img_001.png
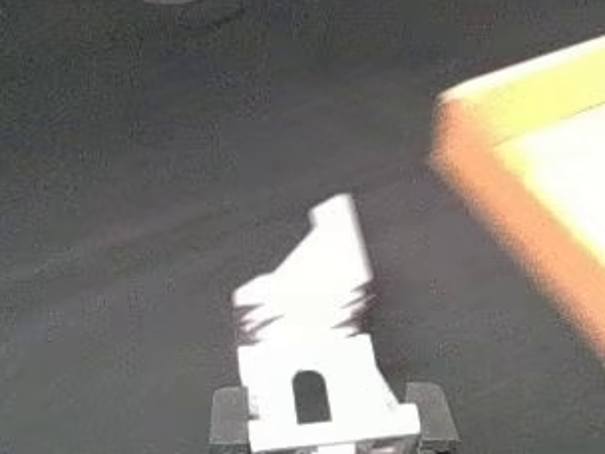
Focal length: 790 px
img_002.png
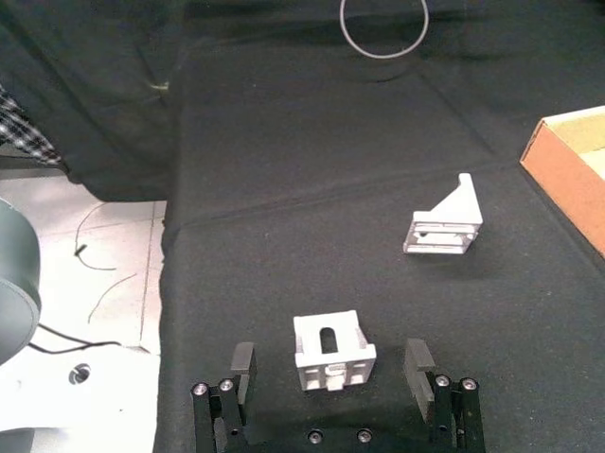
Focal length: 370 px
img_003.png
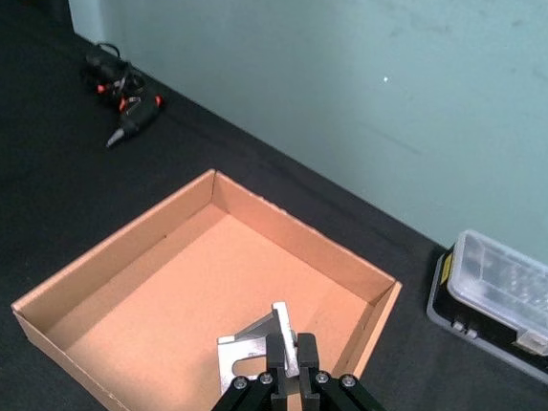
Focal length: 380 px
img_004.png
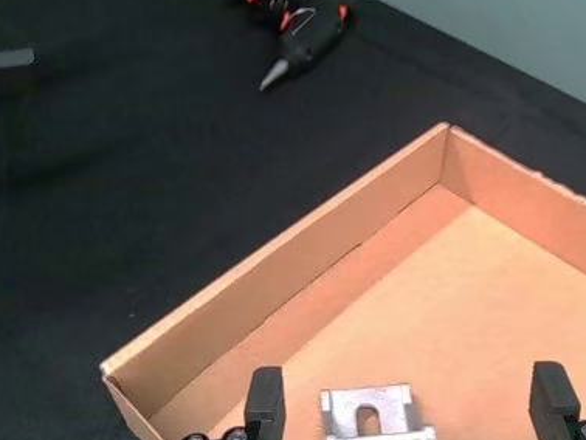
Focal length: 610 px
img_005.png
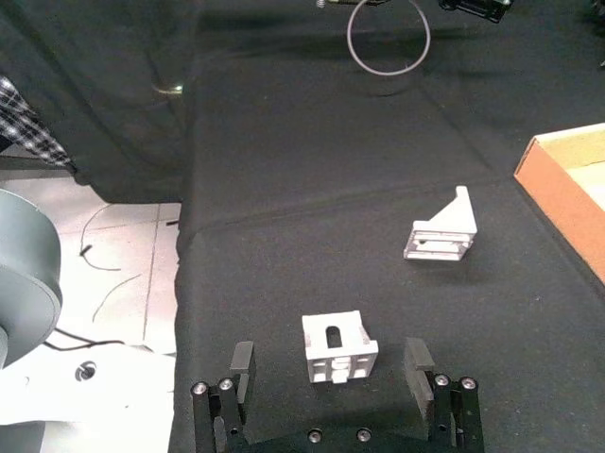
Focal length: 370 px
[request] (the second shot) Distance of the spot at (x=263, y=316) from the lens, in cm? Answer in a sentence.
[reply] Its depth is about 21.9 cm.
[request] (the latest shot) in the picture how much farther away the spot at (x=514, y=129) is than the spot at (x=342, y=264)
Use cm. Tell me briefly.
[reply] 8.6 cm farther.
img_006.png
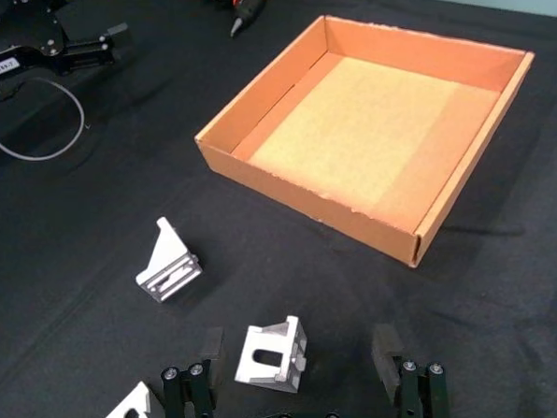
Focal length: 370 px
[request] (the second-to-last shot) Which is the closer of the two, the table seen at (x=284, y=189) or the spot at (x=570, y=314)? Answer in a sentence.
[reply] The spot at (x=570, y=314) is in front.
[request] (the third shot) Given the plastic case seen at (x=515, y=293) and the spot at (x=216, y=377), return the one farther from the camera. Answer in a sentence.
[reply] The plastic case seen at (x=515, y=293) is further.
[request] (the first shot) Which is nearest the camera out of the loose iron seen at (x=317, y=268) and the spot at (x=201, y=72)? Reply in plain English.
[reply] The loose iron seen at (x=317, y=268), by the look of it.
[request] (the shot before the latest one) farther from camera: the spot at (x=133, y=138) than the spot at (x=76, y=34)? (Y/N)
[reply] Y
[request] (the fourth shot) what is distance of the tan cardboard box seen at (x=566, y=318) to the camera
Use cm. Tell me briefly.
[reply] 27.3 cm or so.
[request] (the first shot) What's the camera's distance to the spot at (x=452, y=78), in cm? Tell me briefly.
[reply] Depth: 39.4 cm.
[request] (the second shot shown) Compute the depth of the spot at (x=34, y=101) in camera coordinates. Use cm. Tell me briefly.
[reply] About 87.5 cm.
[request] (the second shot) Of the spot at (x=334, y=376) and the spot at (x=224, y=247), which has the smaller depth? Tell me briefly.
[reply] The spot at (x=334, y=376), it seems.
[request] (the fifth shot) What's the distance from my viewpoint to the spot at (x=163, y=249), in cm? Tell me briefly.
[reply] Roughly 117.8 cm from the viewpoint.
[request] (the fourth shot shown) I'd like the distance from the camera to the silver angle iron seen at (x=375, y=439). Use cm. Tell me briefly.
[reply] Depth: 19.6 cm.
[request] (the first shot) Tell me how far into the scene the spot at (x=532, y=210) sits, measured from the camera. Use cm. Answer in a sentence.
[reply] The camera is 30.1 cm from the spot at (x=532, y=210).
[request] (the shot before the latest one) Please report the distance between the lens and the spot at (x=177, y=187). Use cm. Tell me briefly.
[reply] Somewhere near 121.1 cm.
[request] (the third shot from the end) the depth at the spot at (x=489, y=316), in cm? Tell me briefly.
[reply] Looks like 27.5 cm.
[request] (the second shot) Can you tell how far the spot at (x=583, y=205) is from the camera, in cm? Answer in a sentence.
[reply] I'd estimate 23.9 cm.
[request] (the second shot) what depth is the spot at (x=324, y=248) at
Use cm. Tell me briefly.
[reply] Looks like 24.6 cm.
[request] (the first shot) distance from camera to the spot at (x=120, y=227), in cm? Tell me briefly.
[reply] Depth: 32.2 cm.
